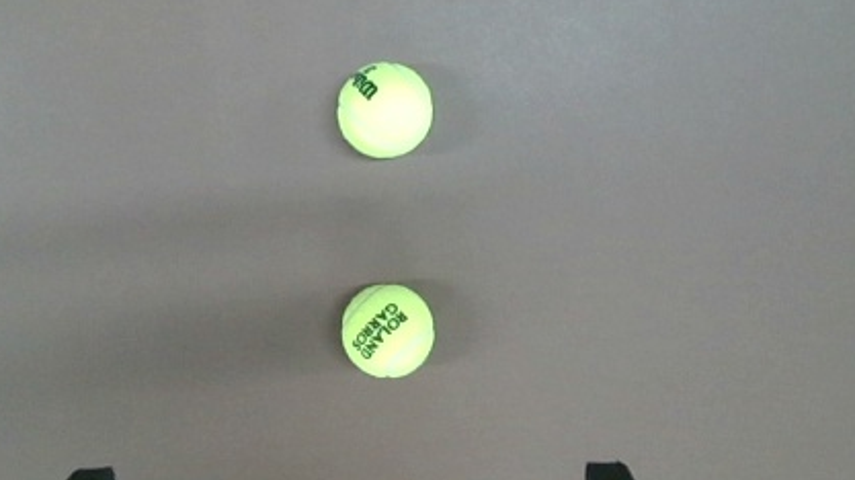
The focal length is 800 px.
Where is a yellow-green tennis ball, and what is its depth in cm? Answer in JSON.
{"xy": [388, 329], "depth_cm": 55.9}
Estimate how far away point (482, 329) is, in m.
0.620
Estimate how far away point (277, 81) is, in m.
0.598
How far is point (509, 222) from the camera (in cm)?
61.1
